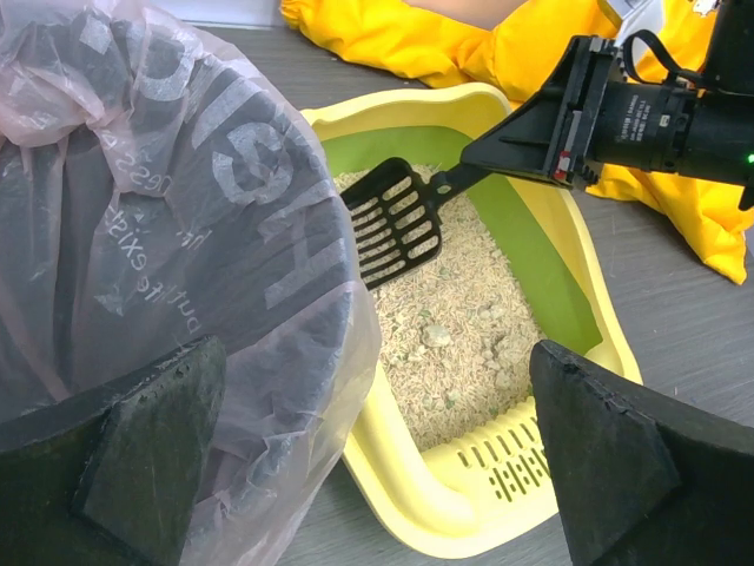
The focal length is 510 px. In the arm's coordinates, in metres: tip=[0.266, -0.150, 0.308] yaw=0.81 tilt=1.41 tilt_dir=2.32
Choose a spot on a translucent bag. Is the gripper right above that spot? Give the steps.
Translucent bag: at (119, 221)
Spot straight below the gripper: (344, 386)
Error right in the image ≈ -0.100 m
Error up in the image ≈ 0.092 m
Image right, in the arm's axes = (cos(yaw), sin(yaw)) = (cos(0.81), sin(0.81)) = (0.689, 0.724)
Image up, in the arm's axes = (-sin(yaw), cos(yaw)) = (-0.724, 0.689)
Move = error right * image right + error up * image up = -0.100 * (0.689, 0.724) + 0.092 * (-0.724, 0.689) = (-0.136, -0.009) m
New position = tip + move = (0.266, -0.150) + (-0.136, -0.009) = (0.130, -0.159) m
Length of the move = sqrt((-0.136)^2 + (-0.009)^2) = 0.136 m
Lined up (within 0.02 m)? 0.136 >= 0.02, so no
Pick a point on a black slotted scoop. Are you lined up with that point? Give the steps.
Black slotted scoop: at (394, 203)
Spot straight below the gripper: (344, 386)
Error right in the image ≈ 0.084 m
Error up in the image ≈ 0.238 m
Image right, in the arm's axes = (cos(yaw), sin(yaw)) = (cos(0.81), sin(0.81)) = (0.689, 0.724)
Image up, in the arm's axes = (-sin(yaw), cos(yaw)) = (-0.724, 0.689)
Move = error right * image right + error up * image up = 0.084 * (0.689, 0.724) + 0.238 * (-0.724, 0.689) = (-0.114, 0.225) m
New position = tip + move = (0.266, -0.150) + (-0.114, 0.225) = (0.152, 0.075) m
Length of the move = sqrt((-0.114)^2 + 0.225^2) = 0.252 m
Lined up (within 0.02 m)? 0.252 >= 0.02, so no
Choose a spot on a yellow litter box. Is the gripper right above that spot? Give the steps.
Yellow litter box: at (463, 495)
Spot straight below the gripper: (344, 386)
Error right in the image ≈ 0.126 m
Error up in the image ≈ -0.010 m
Image right, in the arm's axes = (cos(yaw), sin(yaw)) = (cos(0.81), sin(0.81)) = (0.689, 0.724)
Image up, in the arm's axes = (-sin(yaw), cos(yaw)) = (-0.724, 0.689)
Move = error right * image right + error up * image up = 0.126 * (0.689, 0.724) + (-0.010) * (-0.724, 0.689) = (0.094, 0.084) m
New position = tip + move = (0.266, -0.150) + (0.094, 0.084) = (0.360, -0.066) m
Length of the move = sqrt(0.094^2 + 0.084^2) = 0.126 m
Lined up (within 0.02 m)? 0.126 >= 0.02, so no
